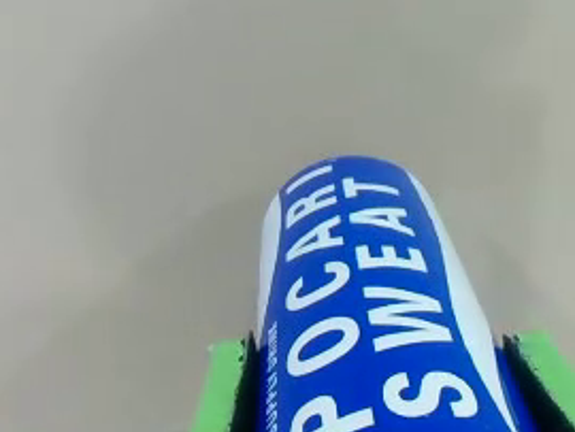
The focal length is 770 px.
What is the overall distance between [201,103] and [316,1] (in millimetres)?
48

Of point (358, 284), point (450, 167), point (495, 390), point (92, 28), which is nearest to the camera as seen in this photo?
point (495, 390)

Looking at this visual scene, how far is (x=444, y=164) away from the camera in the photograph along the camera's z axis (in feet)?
0.828

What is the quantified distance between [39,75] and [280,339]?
0.141 m

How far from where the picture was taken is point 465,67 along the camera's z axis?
0.242 metres

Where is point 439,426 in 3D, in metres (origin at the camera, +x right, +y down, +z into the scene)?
(0.020, 0.029, 0.102)

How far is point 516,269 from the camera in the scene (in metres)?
0.267

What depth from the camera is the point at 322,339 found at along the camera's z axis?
12.7cm

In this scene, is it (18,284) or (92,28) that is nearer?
(92,28)

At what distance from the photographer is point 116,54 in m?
0.233

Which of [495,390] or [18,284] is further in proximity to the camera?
[18,284]

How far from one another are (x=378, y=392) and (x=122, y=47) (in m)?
0.159

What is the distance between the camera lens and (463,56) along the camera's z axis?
0.788 ft

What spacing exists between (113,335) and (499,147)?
148mm

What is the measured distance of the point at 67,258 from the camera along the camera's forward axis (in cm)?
25.5

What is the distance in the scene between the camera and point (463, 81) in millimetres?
243

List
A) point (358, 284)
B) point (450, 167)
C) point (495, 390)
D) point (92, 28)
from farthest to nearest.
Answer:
point (450, 167) → point (92, 28) → point (358, 284) → point (495, 390)

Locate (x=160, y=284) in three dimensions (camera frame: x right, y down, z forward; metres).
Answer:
(-0.043, 0.023, 0.260)

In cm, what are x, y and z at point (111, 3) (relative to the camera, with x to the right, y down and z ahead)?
(-5.5, -6.5, 22.8)

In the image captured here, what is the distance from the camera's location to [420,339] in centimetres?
12.1

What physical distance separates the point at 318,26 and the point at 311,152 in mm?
41

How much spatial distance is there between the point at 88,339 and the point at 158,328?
26 millimetres
